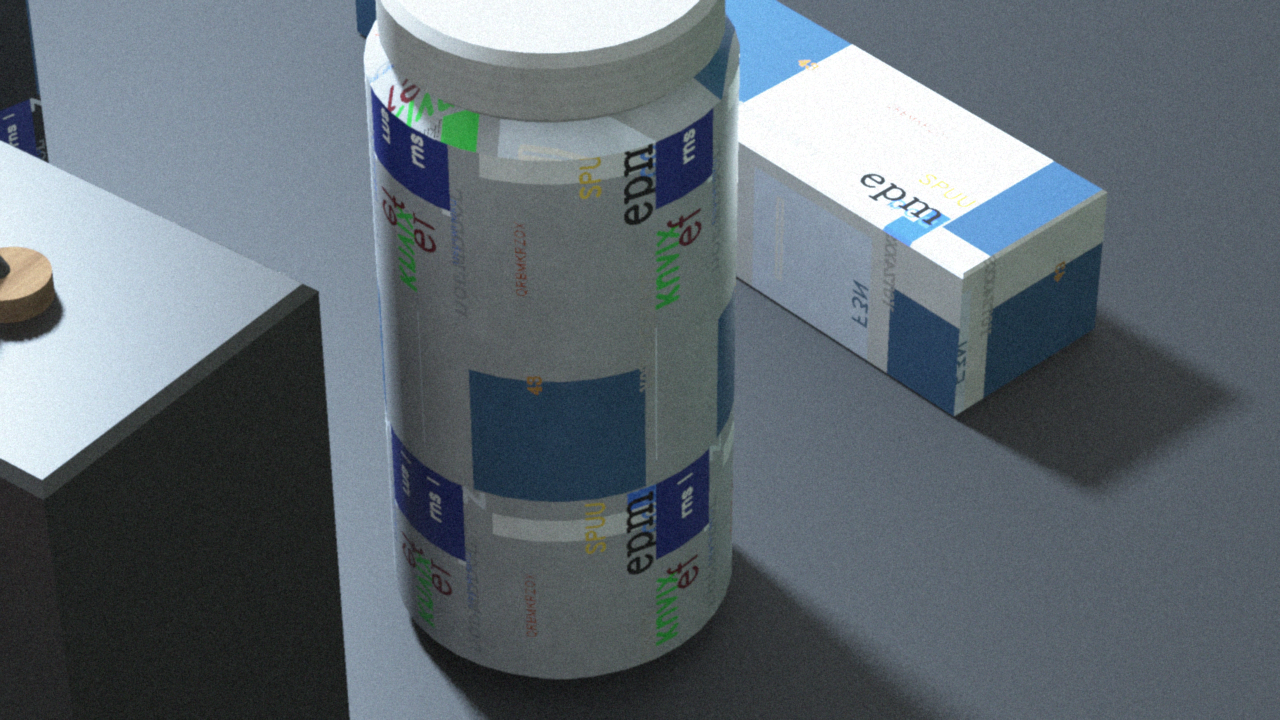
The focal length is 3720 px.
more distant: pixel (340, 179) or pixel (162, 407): pixel (340, 179)
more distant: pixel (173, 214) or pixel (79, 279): pixel (173, 214)
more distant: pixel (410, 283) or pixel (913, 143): pixel (913, 143)
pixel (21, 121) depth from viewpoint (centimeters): 75
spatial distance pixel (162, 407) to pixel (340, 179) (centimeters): 26
